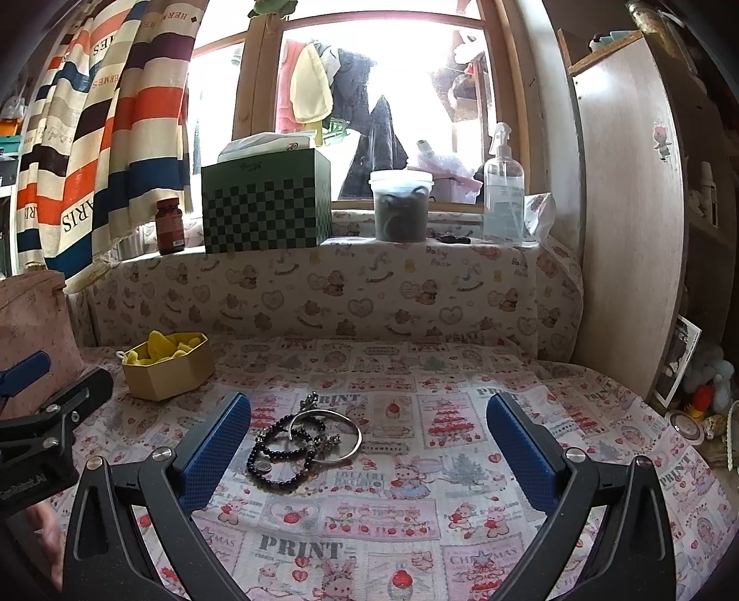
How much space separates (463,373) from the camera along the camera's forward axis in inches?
12.18

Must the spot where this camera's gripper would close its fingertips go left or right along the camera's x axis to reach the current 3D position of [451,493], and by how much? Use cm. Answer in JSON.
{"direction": "right", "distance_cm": 5.6}

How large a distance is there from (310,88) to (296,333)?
696mm

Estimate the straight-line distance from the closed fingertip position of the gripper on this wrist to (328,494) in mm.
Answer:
99

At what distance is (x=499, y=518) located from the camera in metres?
0.13

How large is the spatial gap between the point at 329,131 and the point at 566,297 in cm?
78.3

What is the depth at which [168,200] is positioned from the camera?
38.4cm

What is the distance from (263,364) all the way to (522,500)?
318 millimetres

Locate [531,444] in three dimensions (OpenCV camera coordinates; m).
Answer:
(0.049, 0.040, 0.069)

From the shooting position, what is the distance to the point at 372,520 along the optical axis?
0.14 m

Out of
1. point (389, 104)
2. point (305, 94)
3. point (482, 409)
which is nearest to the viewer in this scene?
point (482, 409)

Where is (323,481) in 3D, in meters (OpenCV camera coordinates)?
(-0.033, 0.121, 0.176)

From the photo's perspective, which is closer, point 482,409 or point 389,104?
point 482,409

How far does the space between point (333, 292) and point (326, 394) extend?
0.16 metres

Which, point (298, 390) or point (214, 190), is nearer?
point (298, 390)

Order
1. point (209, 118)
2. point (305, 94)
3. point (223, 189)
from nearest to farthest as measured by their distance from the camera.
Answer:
point (223, 189)
point (209, 118)
point (305, 94)

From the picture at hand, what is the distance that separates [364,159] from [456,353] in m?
0.71

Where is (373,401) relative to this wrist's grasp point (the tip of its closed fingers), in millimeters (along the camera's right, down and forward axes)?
(3, 50, 136)

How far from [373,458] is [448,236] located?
0.32 metres

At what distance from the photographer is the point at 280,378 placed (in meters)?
0.31

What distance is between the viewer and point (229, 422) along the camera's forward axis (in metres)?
0.09

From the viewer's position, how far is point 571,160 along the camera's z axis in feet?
1.12

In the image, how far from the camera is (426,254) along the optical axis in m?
0.38

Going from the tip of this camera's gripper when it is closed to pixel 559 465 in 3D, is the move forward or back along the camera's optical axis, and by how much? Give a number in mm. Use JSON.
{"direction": "back", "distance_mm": 73}

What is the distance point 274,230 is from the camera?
0.35 metres

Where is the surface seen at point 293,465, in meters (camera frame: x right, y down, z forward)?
(-0.059, 0.119, 0.192)
